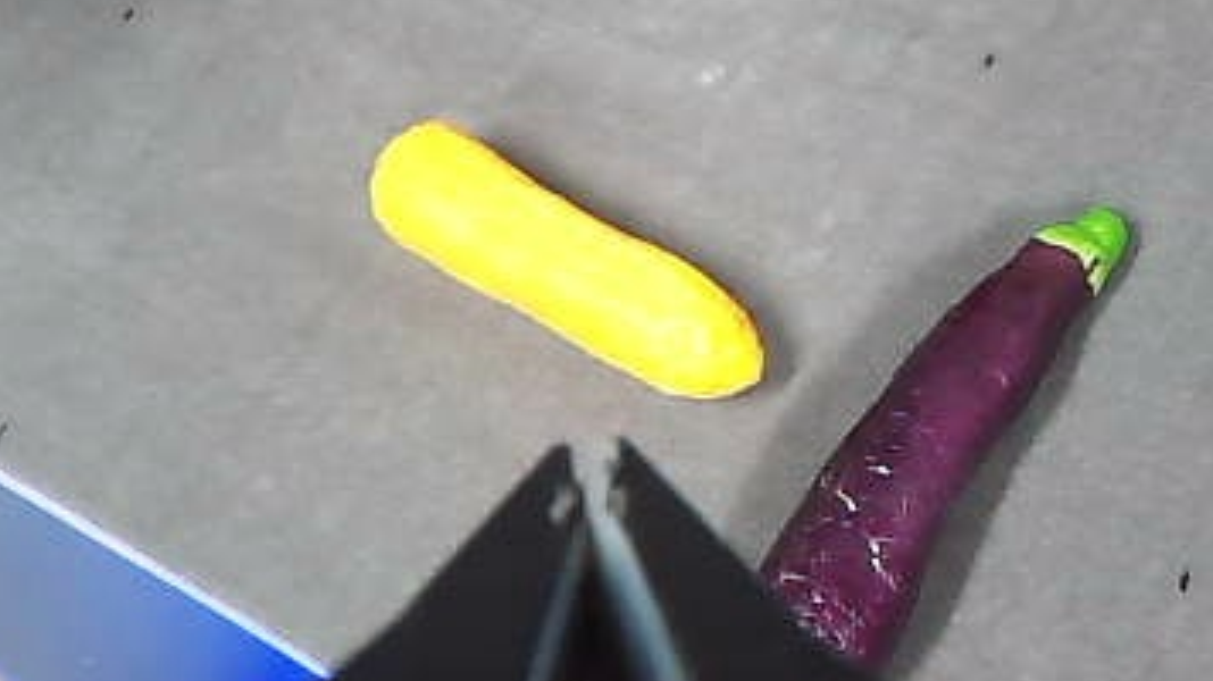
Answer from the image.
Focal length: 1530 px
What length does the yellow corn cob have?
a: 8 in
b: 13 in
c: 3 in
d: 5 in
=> d: 5 in
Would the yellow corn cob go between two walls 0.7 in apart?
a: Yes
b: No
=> b: No
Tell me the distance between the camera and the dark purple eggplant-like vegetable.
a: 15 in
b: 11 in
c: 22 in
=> a: 15 in
